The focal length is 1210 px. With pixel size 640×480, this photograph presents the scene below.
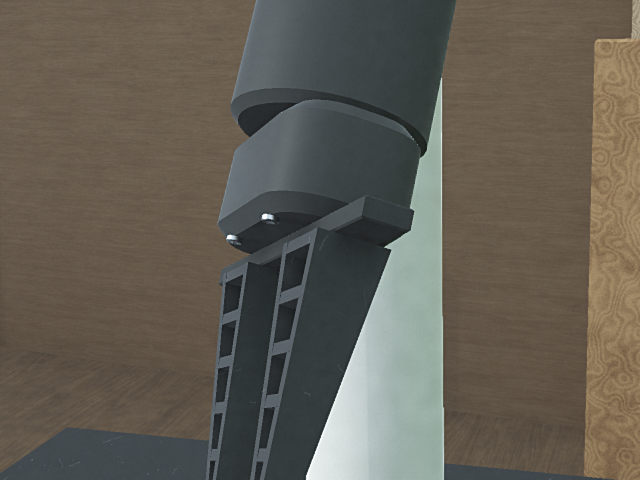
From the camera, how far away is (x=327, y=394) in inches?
12.13

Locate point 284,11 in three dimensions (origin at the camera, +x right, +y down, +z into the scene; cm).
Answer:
(-1.0, -6.5, 34.1)

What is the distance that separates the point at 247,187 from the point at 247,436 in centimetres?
7.3

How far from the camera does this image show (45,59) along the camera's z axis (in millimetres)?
4586

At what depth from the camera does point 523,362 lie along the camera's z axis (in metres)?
3.937

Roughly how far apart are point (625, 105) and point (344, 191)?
1824mm

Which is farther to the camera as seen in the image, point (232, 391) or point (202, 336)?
point (202, 336)

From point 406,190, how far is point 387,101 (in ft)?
0.085

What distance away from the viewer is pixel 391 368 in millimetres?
619

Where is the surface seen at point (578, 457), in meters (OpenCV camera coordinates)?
(0.783, 0.659, 3.652)

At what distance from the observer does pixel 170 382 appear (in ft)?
14.600

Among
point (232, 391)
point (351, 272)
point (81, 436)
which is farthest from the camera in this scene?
point (81, 436)

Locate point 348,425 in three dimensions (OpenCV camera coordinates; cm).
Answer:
(1.5, 9.7, 63.0)

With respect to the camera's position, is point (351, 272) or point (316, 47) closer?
point (351, 272)

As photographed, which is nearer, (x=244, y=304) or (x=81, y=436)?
(x=244, y=304)

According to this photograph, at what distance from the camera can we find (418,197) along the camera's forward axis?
0.601m

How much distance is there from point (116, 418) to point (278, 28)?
3854 millimetres

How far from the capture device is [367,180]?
31.9cm

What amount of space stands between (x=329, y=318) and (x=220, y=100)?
13.166 feet

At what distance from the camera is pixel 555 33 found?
3691 millimetres

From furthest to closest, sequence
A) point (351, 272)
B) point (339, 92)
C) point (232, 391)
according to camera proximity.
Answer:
point (232, 391), point (339, 92), point (351, 272)

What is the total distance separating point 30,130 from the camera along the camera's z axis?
4682mm
